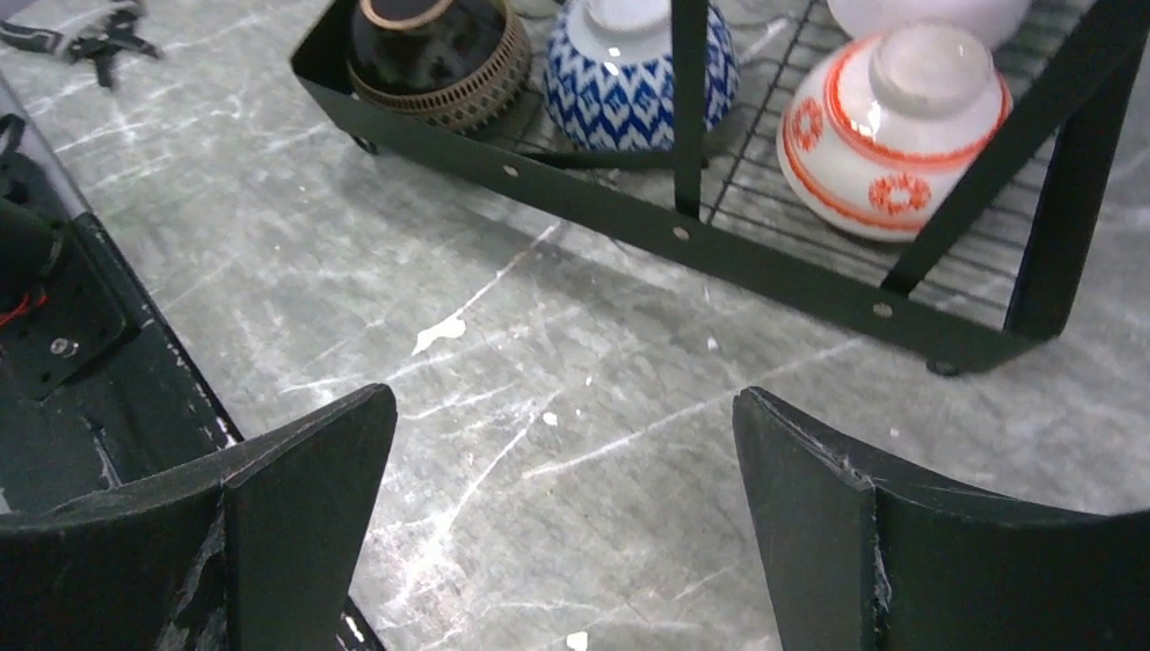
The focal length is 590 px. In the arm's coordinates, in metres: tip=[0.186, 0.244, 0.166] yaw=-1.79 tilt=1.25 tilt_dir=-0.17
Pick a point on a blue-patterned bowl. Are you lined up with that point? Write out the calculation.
Blue-patterned bowl: at (609, 77)
Going straight down, the gripper lands at: (627, 476)
Offset right in the picture ≈ 0.003 m
Offset up in the picture ≈ 0.191 m
Picture right, in the arm's axes = (cos(yaw), sin(yaw)) = (cos(-1.79), sin(-1.79)) = (-0.217, -0.976)
Picture up, in the arm's axes = (-sin(yaw), cos(yaw)) = (0.976, -0.217)
Move = offset right × picture right + offset up × picture up = 0.003 × (-0.217, -0.976) + 0.191 × (0.976, -0.217) = (0.186, -0.044) m
New position = tip + move = (0.186, 0.244) + (0.186, -0.044) = (0.372, 0.200) m
Distance to move = √(0.186² + (-0.044)²) = 0.191 m
Lined up (within 0.02 m)? 0.191 ≥ 0.02, so no
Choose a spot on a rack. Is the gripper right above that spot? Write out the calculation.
Rack: at (960, 294)
Going straight down, the gripper lands at: (627, 476)
Offset right in the picture ≈ 0.175 m
Offset up in the picture ≈ 0.086 m
Picture right, in the arm's axes = (cos(yaw), sin(yaw)) = (cos(-1.79), sin(-1.79)) = (-0.217, -0.976)
Picture up, in the arm's axes = (-sin(yaw), cos(yaw)) = (0.976, -0.217)
Move = offset right × picture right + offset up × picture up = 0.175 × (-0.217, -0.976) + 0.086 × (0.976, -0.217) = (0.046, -0.189) m
New position = tip + move = (0.186, 0.244) + (0.046, -0.189) = (0.232, 0.055) m
Distance to move = √(0.046² + (-0.189)²) = 0.195 m
Lined up (within 0.02 m)? 0.195 ≥ 0.02, so no
